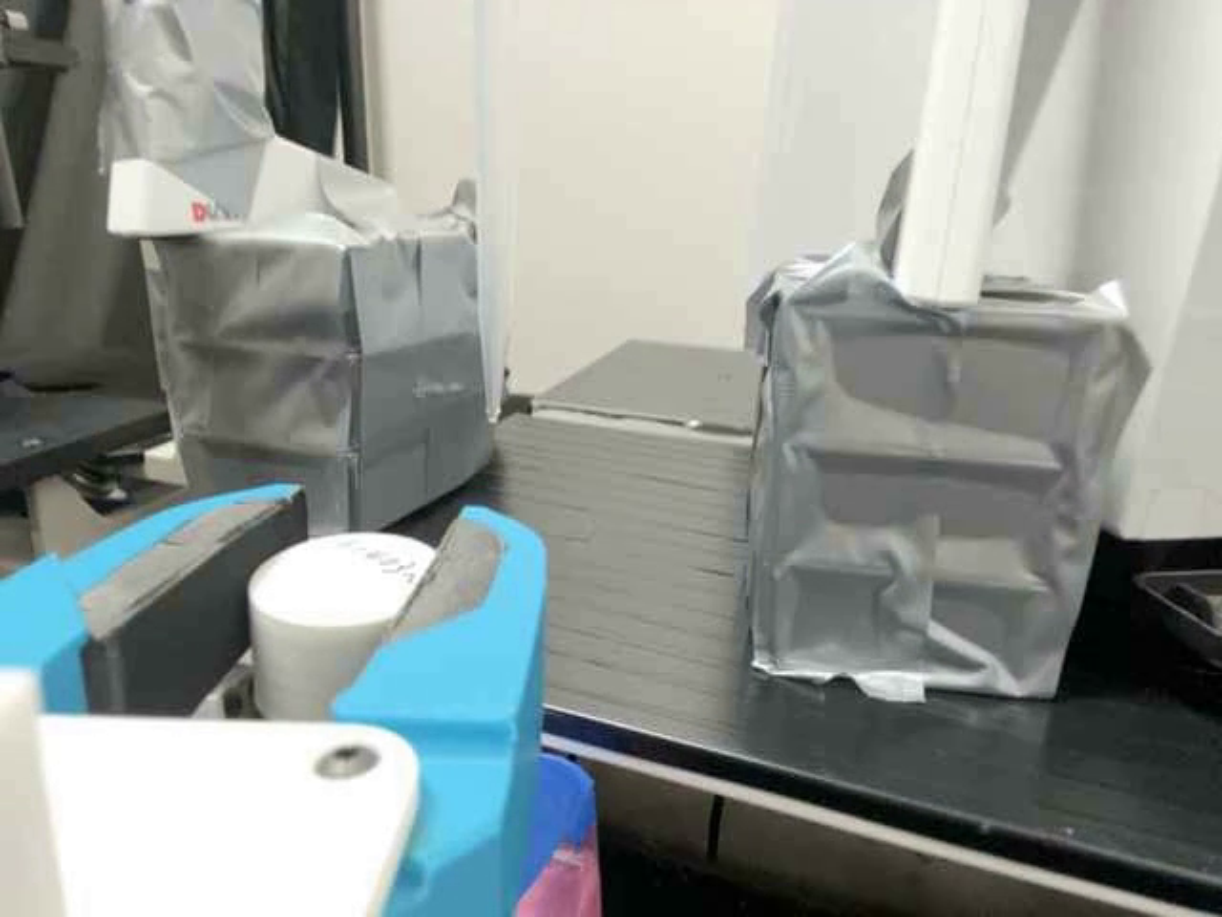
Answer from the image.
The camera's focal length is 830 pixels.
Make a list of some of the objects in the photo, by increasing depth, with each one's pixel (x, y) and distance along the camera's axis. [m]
silver wrapped box: [928, 486]; 0.227 m
silver wrapped box: [186, 81]; 0.289 m
silver wrapped box: [327, 356]; 0.295 m
dark gray flat box: [692, 386]; 0.598 m

